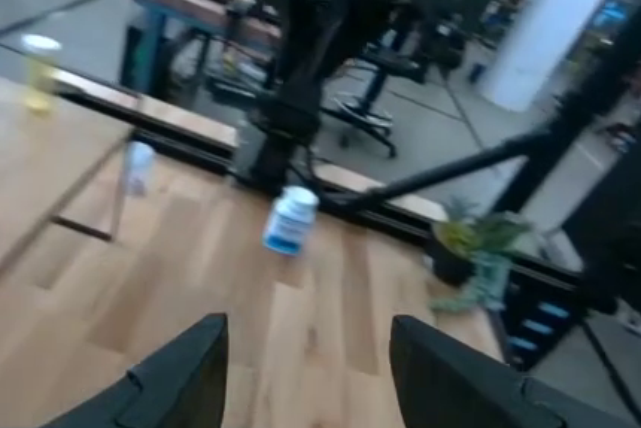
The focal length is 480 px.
right of the claw: the round white bottle cap at (40, 46)? True or false?
Answer:
false
How far ahead along the tool axis is the round white bottle cap at (40, 46) from the TCP (centimeters)?
Answer:
approximately 34.3cm
Which way in the onboard image, up or down, gets the tool pointing at the round white bottle cap at (40, 46)?
Answer:
up
